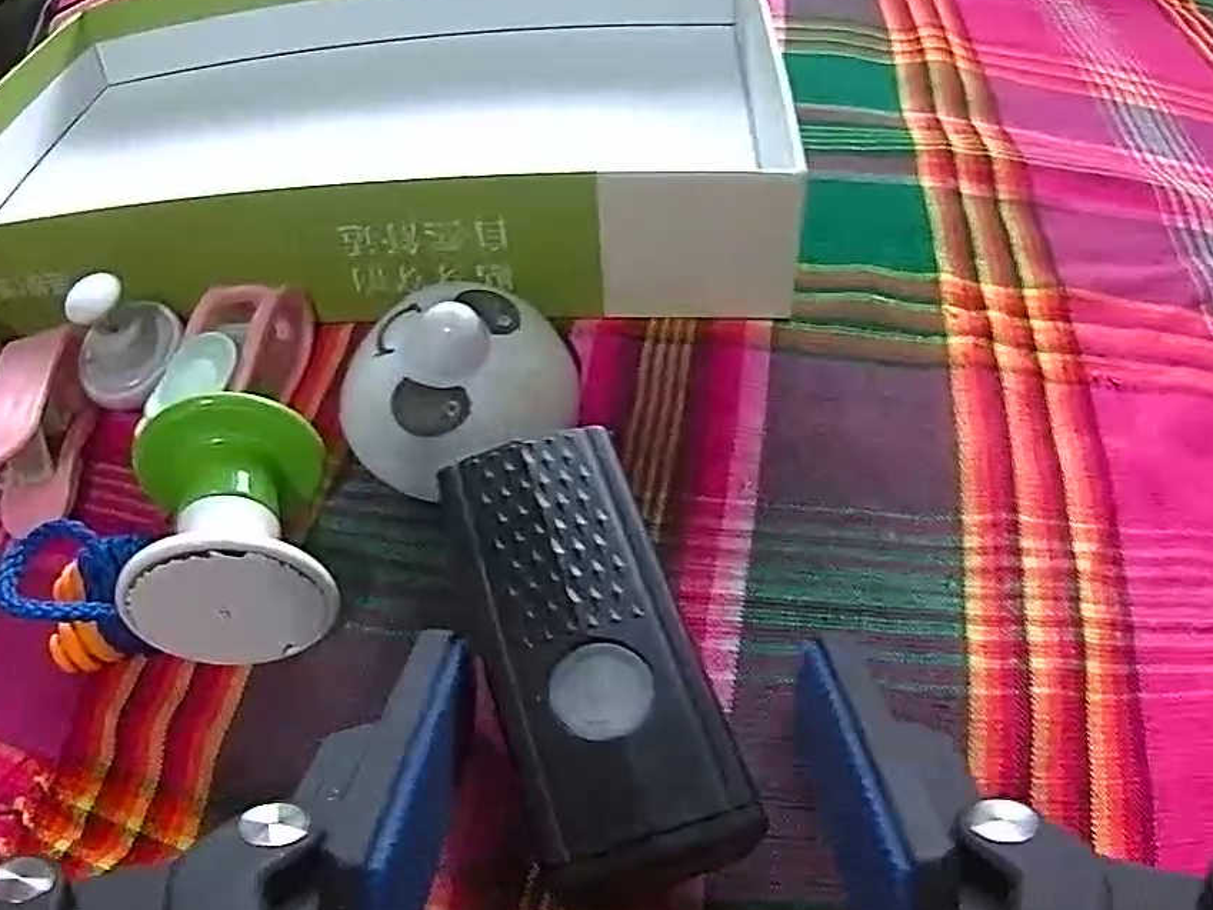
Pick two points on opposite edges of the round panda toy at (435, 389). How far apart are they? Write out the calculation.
Actual span ~ 4.1 cm
Edges: (345, 441), (551, 324)
Apparent span = sqrt((551 - 345)**2 + (441 - 324)**2) = 237 px
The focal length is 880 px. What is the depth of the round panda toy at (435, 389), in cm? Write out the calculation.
Depth = focal length * actual span / apparent span = 880 * 4.1 / 237 = 15.2 cm
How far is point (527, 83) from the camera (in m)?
0.241
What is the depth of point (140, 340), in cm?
15.9
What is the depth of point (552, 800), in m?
0.096
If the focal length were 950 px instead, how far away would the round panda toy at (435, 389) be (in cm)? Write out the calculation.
Depth = focal length * actual span / apparent span = 950 * 4.1 / 237 = 16.4 cm
